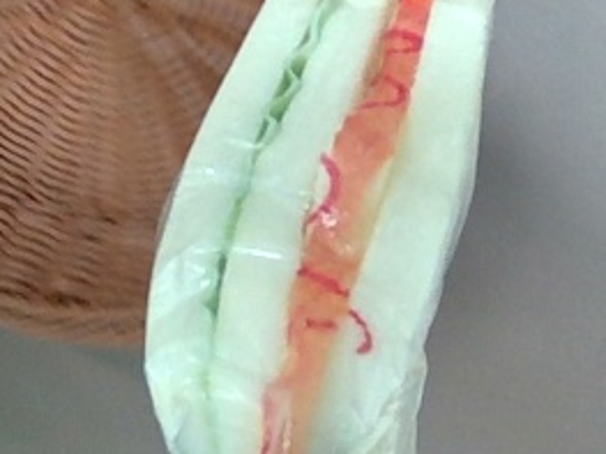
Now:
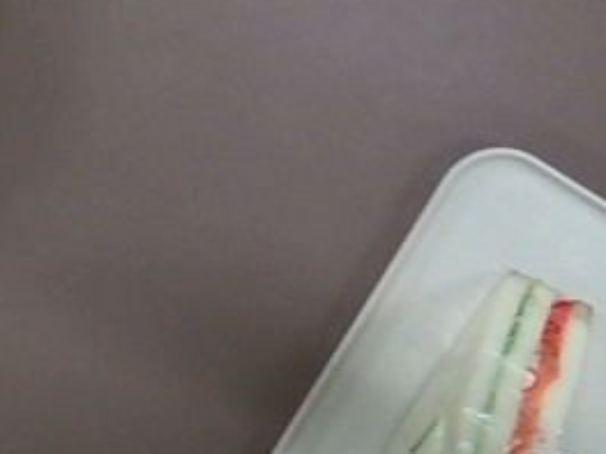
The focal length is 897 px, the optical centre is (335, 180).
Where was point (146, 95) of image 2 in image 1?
out of view
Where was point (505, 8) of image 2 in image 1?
out of view
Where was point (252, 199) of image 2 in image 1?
out of view
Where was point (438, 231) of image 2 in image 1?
out of view
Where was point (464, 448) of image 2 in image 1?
out of view
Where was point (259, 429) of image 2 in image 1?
out of view
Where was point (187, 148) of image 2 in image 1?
out of view
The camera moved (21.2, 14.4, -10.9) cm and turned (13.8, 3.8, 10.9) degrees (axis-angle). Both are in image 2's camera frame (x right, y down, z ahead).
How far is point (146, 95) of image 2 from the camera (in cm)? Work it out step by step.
Match in image 1: out of view, so can't triangulate
Depth by eye ≈ 46.9 cm
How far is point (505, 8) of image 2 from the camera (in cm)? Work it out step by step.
Match in image 1: out of view, so can't triangulate
Depth by eye ≈ 45.9 cm
